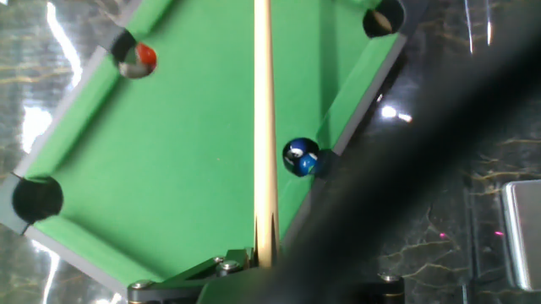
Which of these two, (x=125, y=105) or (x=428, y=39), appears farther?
(x=428, y=39)

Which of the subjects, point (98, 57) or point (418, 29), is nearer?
point (98, 57)

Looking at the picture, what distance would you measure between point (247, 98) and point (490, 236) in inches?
10.69

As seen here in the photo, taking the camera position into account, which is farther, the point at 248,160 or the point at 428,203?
the point at 428,203

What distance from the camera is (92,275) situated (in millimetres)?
306

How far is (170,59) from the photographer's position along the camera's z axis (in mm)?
349

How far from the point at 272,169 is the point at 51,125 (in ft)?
0.783

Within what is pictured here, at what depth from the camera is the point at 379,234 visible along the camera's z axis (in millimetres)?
373

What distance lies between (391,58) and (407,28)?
31mm

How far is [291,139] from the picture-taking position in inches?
13.29

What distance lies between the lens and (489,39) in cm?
40.5

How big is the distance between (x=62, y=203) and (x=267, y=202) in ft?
0.798

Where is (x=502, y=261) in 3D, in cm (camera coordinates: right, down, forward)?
(22.3, 10.9, 37.2)

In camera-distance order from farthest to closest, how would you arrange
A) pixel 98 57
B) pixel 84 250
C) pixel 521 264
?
1. pixel 521 264
2. pixel 98 57
3. pixel 84 250

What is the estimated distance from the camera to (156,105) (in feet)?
1.123

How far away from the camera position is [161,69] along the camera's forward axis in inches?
13.66

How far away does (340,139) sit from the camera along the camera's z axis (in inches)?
12.58

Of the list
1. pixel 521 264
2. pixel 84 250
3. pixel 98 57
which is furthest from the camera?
pixel 521 264

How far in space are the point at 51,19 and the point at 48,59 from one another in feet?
0.145

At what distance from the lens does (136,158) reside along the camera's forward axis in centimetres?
33.5

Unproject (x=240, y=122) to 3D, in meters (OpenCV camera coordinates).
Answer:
(-0.029, -0.024, 0.340)

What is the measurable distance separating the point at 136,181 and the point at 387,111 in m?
0.254

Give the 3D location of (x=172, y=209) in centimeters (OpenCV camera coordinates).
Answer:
(-8.7, 5.3, 32.9)
